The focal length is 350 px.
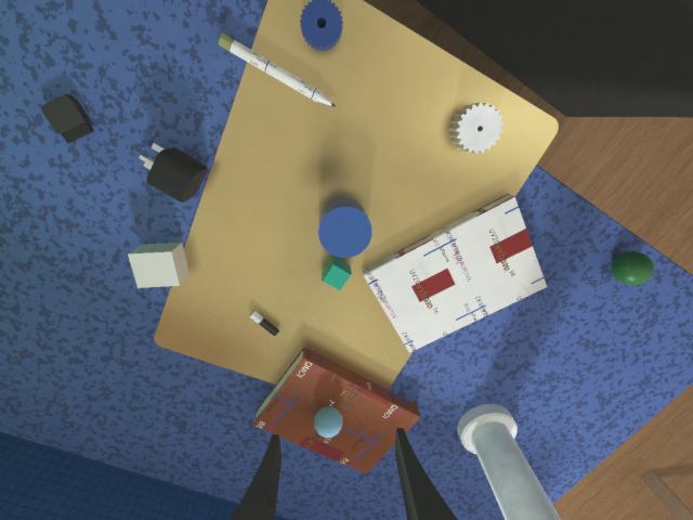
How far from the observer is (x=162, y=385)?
502 millimetres

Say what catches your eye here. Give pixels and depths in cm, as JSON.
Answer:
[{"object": "block", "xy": [336, 273], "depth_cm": 41.9}, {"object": "battery", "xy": [264, 323], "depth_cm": 46.0}, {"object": "plug", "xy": [174, 172], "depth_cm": 34.8}, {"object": "gear", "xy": [476, 127], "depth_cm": 36.8}, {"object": "cylinder", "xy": [344, 228], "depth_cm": 38.1}, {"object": "book", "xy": [457, 274], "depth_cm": 44.2}]

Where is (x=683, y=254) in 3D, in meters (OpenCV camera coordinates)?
(1.384, -0.024, 1.429)

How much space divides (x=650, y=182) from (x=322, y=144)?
149.0 centimetres

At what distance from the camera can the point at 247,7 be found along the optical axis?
1.104ft

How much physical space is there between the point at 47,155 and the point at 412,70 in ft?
1.318

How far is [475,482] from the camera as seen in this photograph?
623 millimetres

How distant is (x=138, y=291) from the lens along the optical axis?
444mm

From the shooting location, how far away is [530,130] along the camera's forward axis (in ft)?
1.294

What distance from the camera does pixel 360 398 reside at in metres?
0.499

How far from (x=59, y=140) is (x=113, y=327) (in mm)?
235

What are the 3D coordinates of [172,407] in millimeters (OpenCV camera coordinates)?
(-259, 220, 519)

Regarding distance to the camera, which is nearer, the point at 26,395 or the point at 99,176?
the point at 99,176

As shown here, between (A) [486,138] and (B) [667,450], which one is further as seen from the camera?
(B) [667,450]

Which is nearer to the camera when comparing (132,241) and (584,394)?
(132,241)

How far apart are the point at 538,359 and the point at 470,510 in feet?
1.150

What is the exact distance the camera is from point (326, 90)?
1.204 ft

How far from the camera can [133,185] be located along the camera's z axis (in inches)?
15.51
